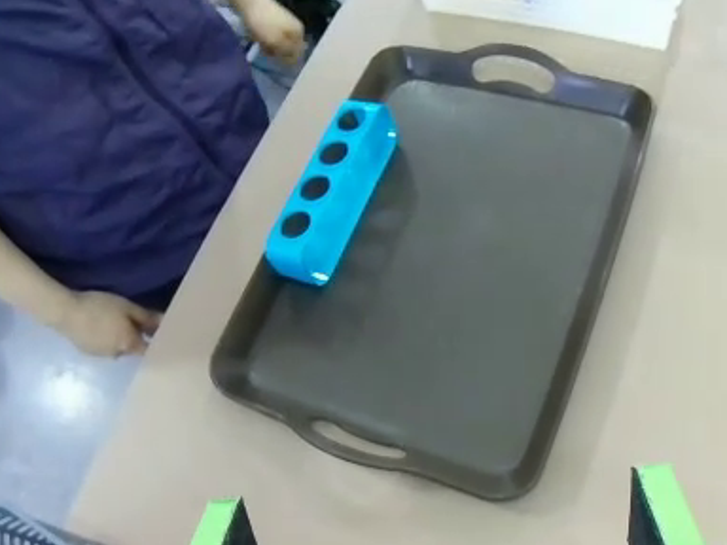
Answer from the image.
The spot at pixel 63,167 appears at a camera distance of 63.2 cm.
The depth of the spot at pixel 74,320 is 75.7 cm.
From the lens, the spot at pixel 578,390 is about 50.7 cm away.
The camera's distance to the spot at pixel 716,457 comes out to 45.3 cm.
Looking through the camera, the spot at pixel 277,122 is about 71.8 cm away.
